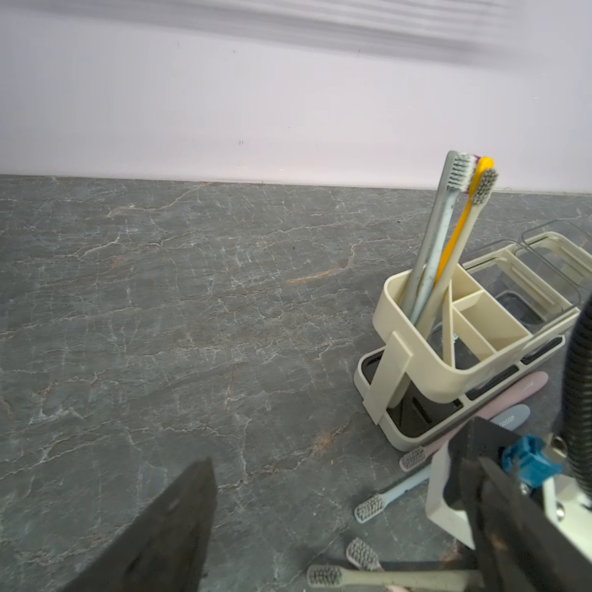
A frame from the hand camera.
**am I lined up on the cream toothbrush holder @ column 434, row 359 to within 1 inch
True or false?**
False.

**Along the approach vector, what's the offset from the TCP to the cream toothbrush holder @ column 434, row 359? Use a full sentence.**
Measured along the approach axis, the fingertips are short of the cream toothbrush holder @ column 434, row 359 by 3.8 inches.

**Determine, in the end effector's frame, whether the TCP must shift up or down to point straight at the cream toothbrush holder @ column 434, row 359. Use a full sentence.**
For pointing at the cream toothbrush holder @ column 434, row 359, the required vertical shift in gripper coordinates is down.

